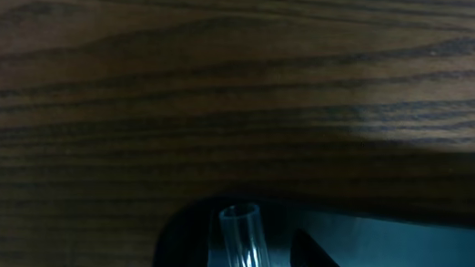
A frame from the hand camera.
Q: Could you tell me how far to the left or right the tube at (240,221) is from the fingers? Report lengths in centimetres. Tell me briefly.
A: Probably 0.4 centimetres to the left.
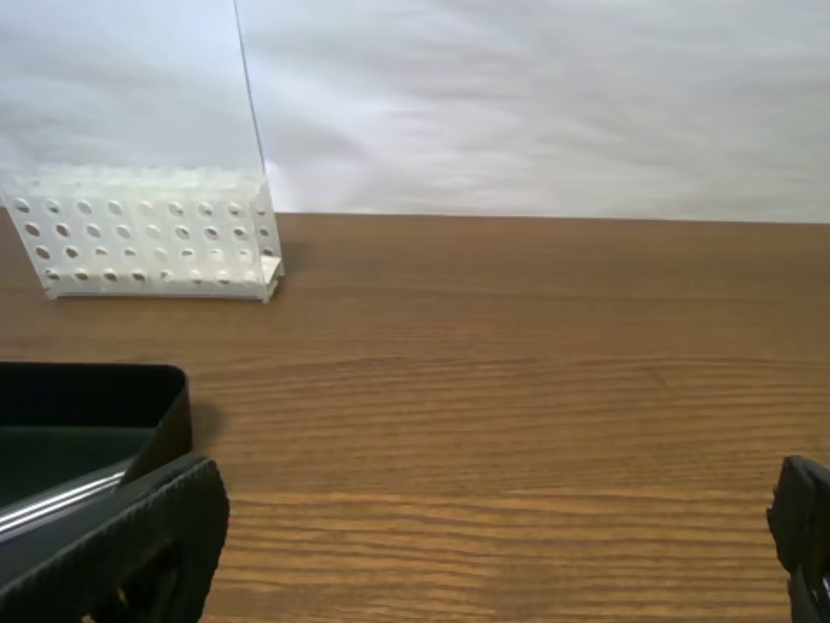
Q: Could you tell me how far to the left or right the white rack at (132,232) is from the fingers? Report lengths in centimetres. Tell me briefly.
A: Probably 28.8 centimetres to the left.
